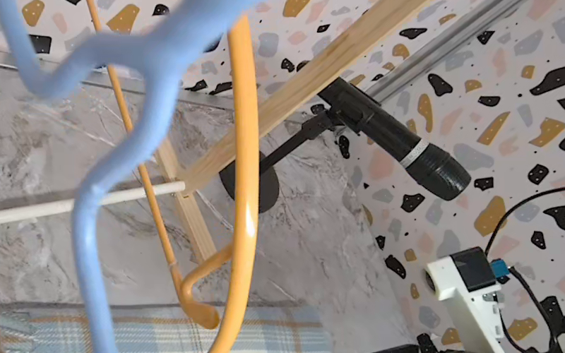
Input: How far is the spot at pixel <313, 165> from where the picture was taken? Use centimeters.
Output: 90.7 cm
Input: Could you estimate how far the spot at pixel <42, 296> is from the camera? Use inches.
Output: 17.2 in
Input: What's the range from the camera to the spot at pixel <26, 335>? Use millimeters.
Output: 393 mm
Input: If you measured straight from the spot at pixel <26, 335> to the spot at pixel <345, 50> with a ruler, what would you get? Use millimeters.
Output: 388 mm
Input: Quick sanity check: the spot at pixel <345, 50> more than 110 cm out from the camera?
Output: no
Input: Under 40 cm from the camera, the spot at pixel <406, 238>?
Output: no
